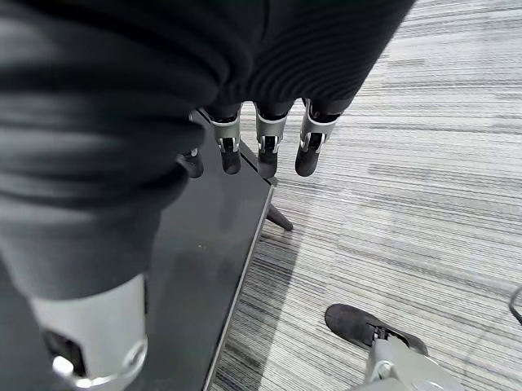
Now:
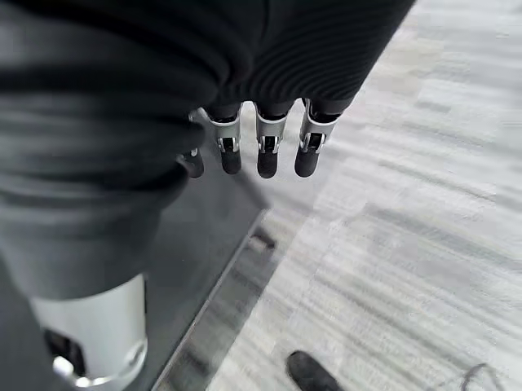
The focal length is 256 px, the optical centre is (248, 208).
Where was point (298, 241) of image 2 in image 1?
[313, 218]
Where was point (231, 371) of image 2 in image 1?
[280, 356]
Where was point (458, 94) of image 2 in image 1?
[433, 42]
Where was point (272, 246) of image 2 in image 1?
[290, 229]
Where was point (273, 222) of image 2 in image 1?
[284, 207]
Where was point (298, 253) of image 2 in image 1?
[317, 230]
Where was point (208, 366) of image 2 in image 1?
[257, 359]
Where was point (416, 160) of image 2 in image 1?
[409, 113]
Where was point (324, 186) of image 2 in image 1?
[326, 161]
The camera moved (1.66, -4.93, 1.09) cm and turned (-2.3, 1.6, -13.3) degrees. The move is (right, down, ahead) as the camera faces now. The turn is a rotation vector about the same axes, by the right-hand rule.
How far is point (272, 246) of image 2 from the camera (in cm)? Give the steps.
Same point in image 1: (290, 229)
Lens distortion: small
Corrected for the turn = (290, 229) rotated by (2.3, -1.6, 13.3) degrees = (278, 227)
Parallax in y = 227 - 246 = -19 px
Pixels from centre = 227 - 208 = 19 px
Depth = (focal length * move down - pixels from centre * move ahead) / parallax = (256 * (-4.93) - 19 * 1.09) / (-19) = (-1262.08 - 20.71) / (-19) = -1282.79 / (-19) = 67.5 cm
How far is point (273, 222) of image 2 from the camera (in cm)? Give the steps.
Same point in image 1: (284, 207)
Lens distortion: small
Corrected for the turn = (284, 207) rotated by (2.3, -1.6, 13.3) degrees = (277, 204)
Parallax in y = 204 - 222 = -18 px
Pixels from centre = 204 - 208 = -4 px
Depth = (focal length * move down - pixels from centre * move ahead) / parallax = (256 * (-4.93) - (-4) * 1.09) / (-18) = (-1262.08 - (-4.36)) / (-18) = -1257.72 / (-18) = 69.9 cm
